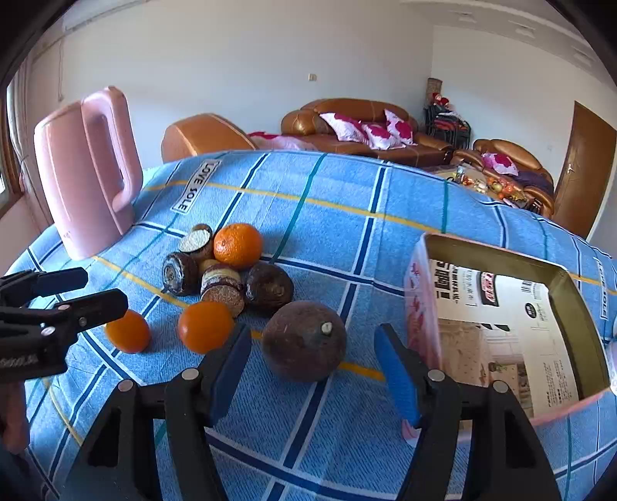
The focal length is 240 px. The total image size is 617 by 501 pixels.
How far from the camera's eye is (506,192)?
1251mm

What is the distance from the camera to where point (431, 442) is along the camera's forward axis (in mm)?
43

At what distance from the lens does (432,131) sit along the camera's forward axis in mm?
2893

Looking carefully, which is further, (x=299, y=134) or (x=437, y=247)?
(x=299, y=134)

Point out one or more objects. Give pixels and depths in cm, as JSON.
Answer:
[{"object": "pink tin box", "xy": [420, 308], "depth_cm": 13.9}, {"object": "big brown round fruit", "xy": [305, 340], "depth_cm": 11.4}]

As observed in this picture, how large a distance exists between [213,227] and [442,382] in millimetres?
257

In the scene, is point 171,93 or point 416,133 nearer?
point 171,93

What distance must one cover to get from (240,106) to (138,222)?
2119 mm

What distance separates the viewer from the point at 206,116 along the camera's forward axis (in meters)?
0.939

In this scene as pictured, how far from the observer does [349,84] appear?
7.304ft

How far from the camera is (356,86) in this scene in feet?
7.494

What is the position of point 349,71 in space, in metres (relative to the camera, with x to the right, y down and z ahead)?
(0.455, -2.323, 2.105)

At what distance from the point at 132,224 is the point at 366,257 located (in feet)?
1.088

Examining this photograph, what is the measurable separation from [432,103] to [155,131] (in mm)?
3820

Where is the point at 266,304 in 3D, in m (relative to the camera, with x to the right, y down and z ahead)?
(-0.032, 0.028, 0.165)

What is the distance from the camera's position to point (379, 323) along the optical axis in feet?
0.553

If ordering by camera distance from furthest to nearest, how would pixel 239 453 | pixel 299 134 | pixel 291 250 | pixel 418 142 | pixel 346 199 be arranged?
1. pixel 418 142
2. pixel 299 134
3. pixel 346 199
4. pixel 291 250
5. pixel 239 453

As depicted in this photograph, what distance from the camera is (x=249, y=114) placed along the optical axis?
188.8 cm
